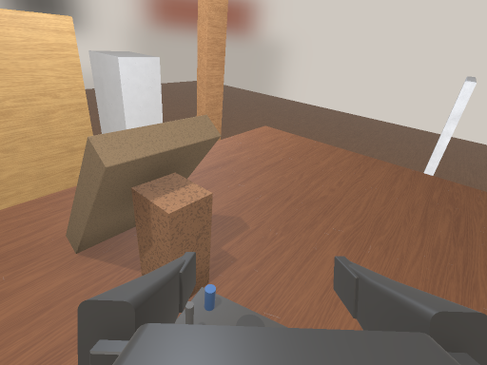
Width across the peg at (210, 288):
10 millimetres
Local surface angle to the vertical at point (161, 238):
0°
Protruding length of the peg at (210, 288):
24 millimetres
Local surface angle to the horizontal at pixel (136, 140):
37°
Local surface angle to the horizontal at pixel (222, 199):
0°
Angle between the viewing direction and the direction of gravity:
62°
